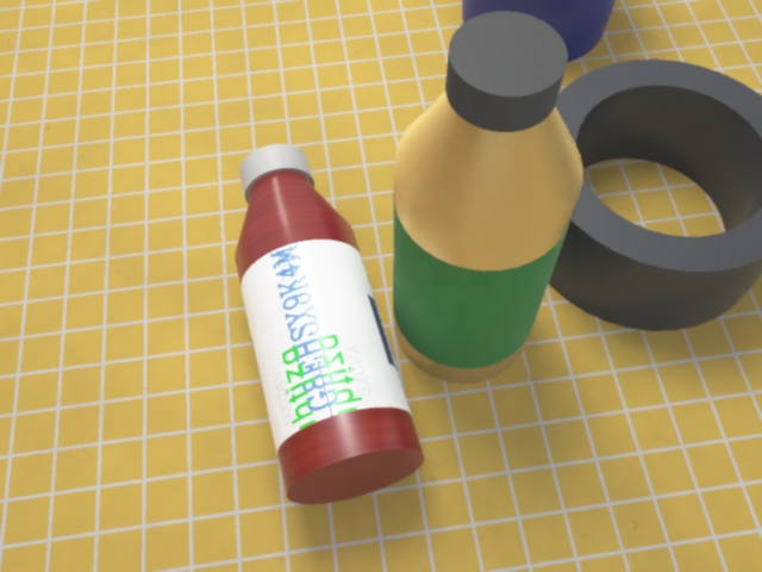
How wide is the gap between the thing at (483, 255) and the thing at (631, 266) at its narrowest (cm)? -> 1.3 cm
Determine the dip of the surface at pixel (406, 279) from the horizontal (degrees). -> 90°
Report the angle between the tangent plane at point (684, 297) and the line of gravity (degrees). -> 0°
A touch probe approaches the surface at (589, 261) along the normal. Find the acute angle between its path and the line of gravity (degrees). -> 90°
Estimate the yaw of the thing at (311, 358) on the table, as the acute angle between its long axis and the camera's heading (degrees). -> 15°
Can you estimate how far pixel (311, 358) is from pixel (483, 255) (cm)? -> 7.3 cm
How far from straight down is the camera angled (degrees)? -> 30°
